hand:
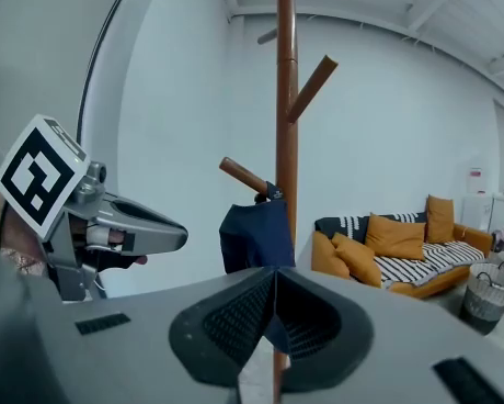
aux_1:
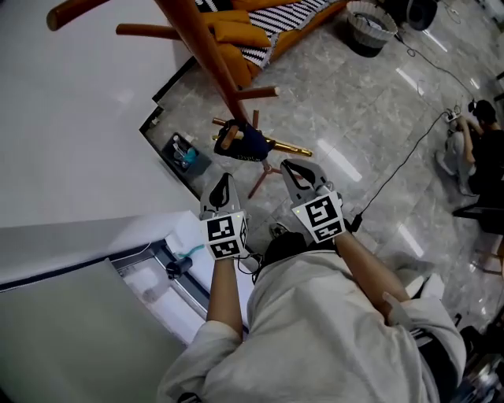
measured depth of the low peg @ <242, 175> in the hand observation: 20 cm
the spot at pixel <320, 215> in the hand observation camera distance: 146 cm
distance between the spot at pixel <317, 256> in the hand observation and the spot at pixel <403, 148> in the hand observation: 137 cm
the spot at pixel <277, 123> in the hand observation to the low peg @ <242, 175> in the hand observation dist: 9 cm
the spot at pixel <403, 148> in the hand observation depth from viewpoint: 119 cm
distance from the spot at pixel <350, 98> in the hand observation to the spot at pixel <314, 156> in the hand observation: 70 cm
